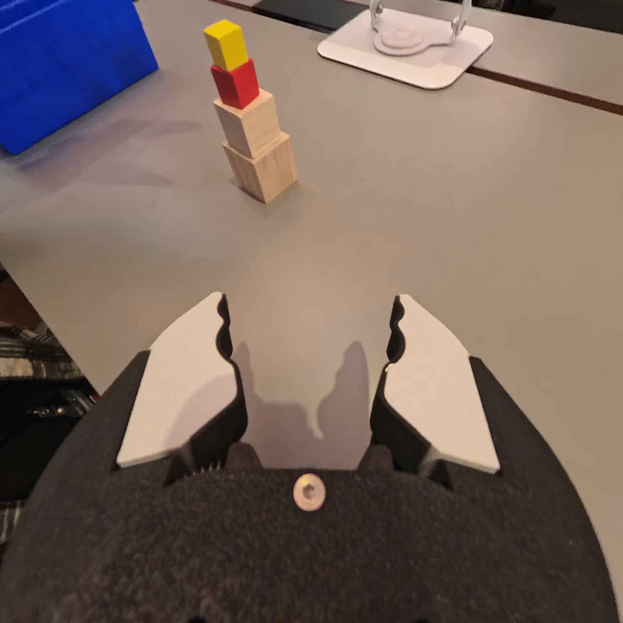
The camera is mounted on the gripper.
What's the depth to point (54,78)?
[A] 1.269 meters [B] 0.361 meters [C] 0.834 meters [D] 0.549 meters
[B]

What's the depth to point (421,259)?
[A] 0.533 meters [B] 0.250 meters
[B]

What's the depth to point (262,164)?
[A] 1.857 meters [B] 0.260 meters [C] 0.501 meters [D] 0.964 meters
[B]

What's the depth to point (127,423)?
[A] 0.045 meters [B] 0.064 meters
[B]

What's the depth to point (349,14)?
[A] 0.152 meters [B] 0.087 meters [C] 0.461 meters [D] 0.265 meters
[C]

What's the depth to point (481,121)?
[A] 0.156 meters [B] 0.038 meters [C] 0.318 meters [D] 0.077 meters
[C]

